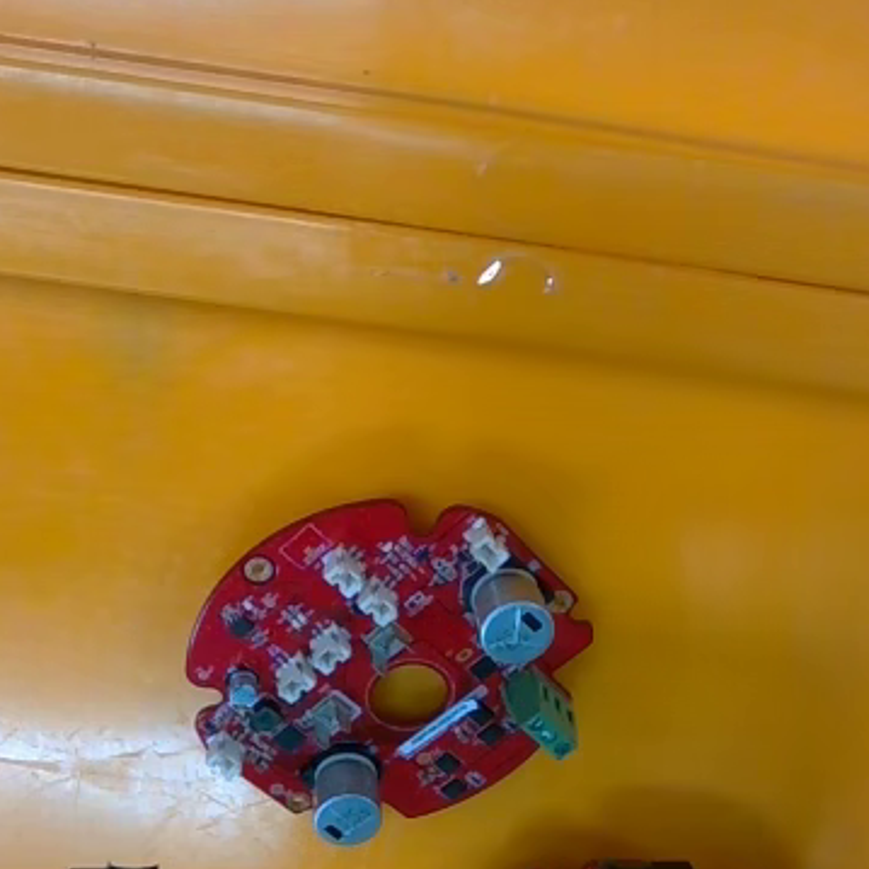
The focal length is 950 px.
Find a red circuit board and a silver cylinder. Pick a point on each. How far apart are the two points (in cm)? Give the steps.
Red circuit board: pixel (277, 601), depth ≈ 21.4 cm
Silver cylinder: pixel (347, 795), depth ≈ 21.9 cm
Difference across the image ≈ 4.8 cm
Depth difference = 21.9 - 21.4 = 0.5 cm
Distance = √(difference across the image² + depth difference²) = √(4.8² + 0.5²) = 4.8 cm
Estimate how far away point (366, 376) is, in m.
0.212
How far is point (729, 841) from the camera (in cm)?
24.8
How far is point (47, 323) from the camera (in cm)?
21.0
